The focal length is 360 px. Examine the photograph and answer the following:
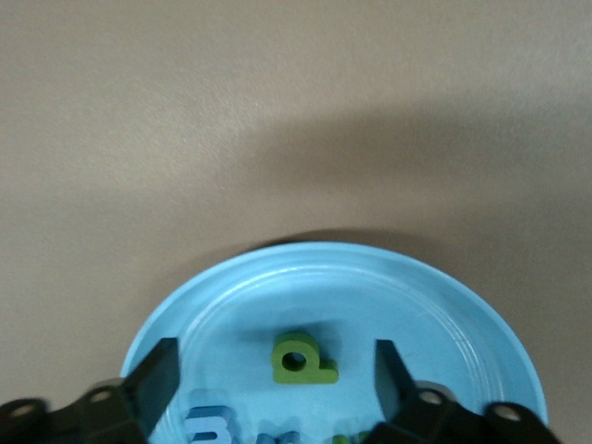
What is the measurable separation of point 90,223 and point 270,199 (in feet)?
0.305

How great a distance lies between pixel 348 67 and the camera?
0.506ft

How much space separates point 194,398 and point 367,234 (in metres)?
0.128

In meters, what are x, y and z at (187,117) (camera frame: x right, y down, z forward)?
(-0.051, -0.050, 0.164)

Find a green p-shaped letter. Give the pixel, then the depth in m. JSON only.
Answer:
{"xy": [301, 360], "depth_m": 0.180}

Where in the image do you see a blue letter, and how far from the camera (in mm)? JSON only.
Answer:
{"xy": [211, 428], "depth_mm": 188}

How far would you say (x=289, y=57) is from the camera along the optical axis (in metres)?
0.155

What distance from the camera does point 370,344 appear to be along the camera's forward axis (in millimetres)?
178

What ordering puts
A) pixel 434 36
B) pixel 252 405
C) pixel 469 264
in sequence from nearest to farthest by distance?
pixel 434 36 < pixel 469 264 < pixel 252 405

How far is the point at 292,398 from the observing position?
0.188 m

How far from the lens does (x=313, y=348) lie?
0.171 meters

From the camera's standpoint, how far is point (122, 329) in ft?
0.629

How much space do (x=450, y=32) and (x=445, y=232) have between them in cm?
8.6

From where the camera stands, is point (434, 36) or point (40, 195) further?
point (40, 195)

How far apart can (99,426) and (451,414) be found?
0.093 meters

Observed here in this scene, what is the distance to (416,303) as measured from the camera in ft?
0.550

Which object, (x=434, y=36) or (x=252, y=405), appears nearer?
(x=434, y=36)

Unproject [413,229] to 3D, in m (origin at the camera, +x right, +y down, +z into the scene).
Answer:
(0.053, 0.002, 0.168)

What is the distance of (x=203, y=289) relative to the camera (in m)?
0.165
